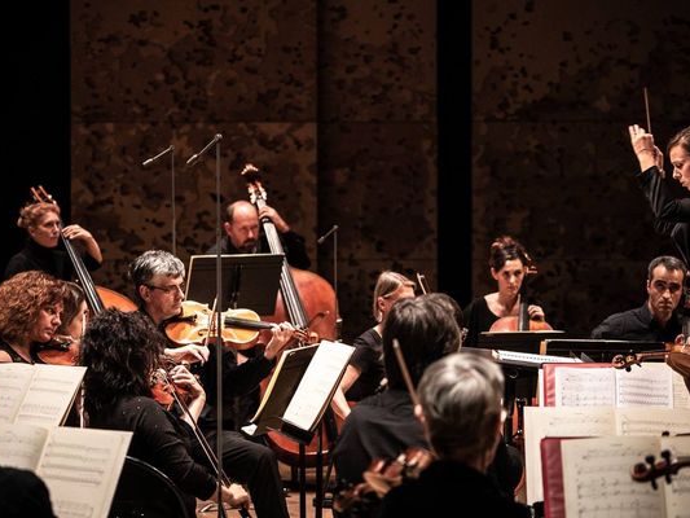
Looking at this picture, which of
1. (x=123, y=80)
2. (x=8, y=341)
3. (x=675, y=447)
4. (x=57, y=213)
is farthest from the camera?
(x=123, y=80)

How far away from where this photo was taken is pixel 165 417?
626 centimetres

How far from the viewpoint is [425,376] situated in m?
4.20

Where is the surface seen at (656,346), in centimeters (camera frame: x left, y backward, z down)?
(-117, -769, 33)

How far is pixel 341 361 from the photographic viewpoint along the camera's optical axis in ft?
23.3

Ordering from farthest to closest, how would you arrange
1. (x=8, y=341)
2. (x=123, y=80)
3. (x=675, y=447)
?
(x=123, y=80) > (x=8, y=341) > (x=675, y=447)

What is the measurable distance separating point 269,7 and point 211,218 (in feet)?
4.36

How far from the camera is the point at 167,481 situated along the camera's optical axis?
5907mm

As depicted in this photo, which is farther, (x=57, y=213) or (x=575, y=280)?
(x=575, y=280)

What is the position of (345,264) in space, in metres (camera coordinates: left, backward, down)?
(0.00, -12.81, 0.04)

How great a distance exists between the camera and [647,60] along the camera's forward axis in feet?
42.1

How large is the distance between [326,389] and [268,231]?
3980 millimetres

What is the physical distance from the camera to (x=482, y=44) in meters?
12.9

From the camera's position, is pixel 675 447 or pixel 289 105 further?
pixel 289 105

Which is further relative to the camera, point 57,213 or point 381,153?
point 381,153

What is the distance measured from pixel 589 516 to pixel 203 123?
790 centimetres

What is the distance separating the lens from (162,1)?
40.9 feet

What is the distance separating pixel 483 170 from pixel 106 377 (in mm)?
6858

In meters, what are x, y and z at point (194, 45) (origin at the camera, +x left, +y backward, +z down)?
(0.91, -12.42, -1.29)

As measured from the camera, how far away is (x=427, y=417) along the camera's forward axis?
411 centimetres

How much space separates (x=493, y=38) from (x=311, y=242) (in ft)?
5.86

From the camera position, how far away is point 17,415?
590 centimetres

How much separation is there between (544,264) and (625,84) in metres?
1.23
